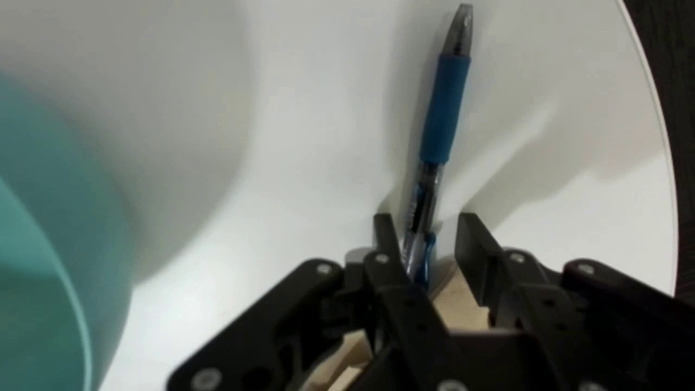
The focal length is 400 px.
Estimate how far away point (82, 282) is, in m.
0.10
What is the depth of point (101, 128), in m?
0.15
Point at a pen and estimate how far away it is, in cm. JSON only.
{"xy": [454, 57], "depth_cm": 13.1}
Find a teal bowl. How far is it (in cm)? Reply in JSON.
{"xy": [66, 243], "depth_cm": 10.1}
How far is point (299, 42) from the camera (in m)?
0.14
